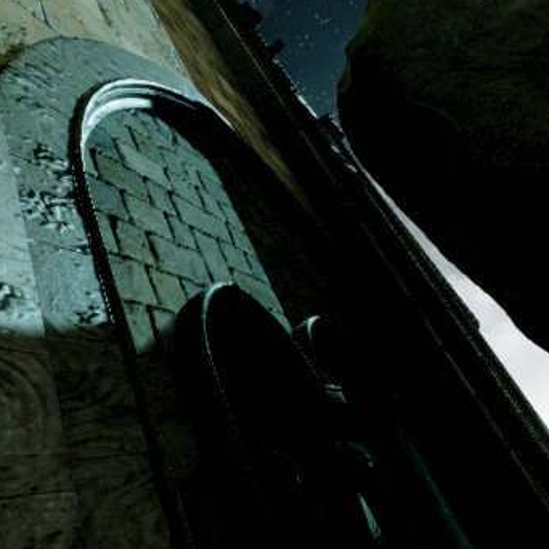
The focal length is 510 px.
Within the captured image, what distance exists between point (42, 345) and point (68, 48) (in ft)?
6.35

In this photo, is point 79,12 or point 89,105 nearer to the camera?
point 89,105

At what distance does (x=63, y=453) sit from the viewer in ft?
4.23

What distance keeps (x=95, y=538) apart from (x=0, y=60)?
1931mm

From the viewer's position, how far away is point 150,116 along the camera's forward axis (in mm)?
3493

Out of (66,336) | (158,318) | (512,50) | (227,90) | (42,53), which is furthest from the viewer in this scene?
(227,90)

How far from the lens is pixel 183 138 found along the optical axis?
3.79 meters

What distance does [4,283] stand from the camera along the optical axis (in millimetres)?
1434

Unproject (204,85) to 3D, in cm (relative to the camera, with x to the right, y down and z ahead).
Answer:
(-71, -197, 523)

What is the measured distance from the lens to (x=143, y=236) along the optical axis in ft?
7.98

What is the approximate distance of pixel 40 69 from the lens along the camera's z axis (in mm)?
2317

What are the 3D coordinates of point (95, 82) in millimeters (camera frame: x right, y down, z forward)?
(-918, -1016, 2708)

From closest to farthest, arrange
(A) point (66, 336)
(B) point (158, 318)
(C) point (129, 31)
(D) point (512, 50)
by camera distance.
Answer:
(A) point (66, 336), (B) point (158, 318), (D) point (512, 50), (C) point (129, 31)

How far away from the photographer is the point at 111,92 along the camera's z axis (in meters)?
2.87

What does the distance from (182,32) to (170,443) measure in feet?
18.1

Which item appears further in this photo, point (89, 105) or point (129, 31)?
point (129, 31)

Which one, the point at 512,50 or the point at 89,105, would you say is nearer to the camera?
the point at 89,105

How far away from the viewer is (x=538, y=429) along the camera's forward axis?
880 centimetres

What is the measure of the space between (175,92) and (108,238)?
1997mm

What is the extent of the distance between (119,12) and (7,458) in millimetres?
4087

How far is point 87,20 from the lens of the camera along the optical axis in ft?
11.3

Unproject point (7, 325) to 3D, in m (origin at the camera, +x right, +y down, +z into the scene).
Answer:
(-0.63, 0.11, 1.37)

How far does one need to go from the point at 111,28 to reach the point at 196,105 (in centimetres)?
81
